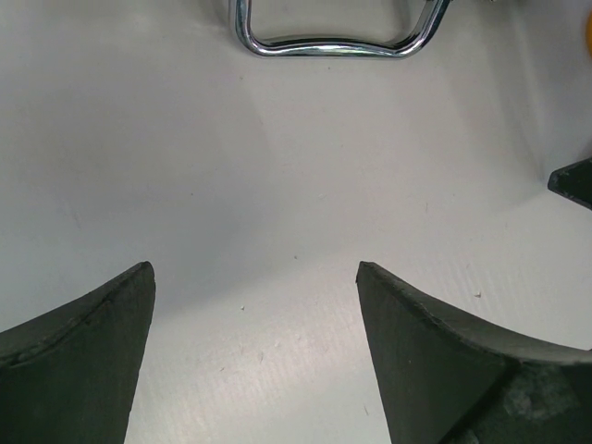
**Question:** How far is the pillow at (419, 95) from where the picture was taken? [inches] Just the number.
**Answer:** No pillow in view

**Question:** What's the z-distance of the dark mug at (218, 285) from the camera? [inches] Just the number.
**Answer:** Not visible

**Question:** Locate the silver handle and estimate the distance from the camera (inches).
**Answer:** (332, 43), 8.4 inches

